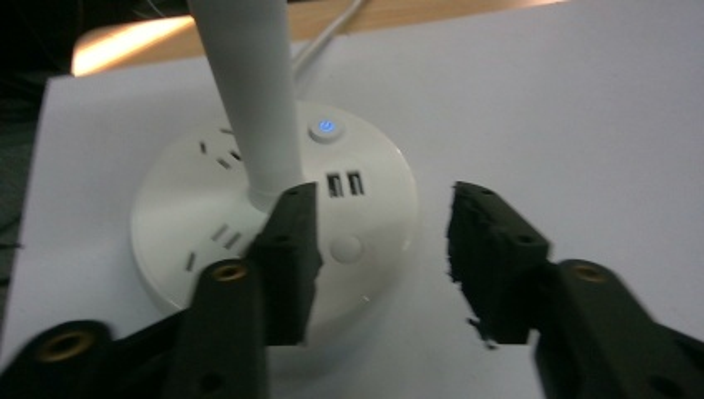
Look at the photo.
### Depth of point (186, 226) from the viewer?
13.8cm

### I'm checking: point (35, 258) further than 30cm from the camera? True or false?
False

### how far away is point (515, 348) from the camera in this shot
14.5cm

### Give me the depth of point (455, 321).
15.1cm

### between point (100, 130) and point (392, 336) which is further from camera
Point (100, 130)

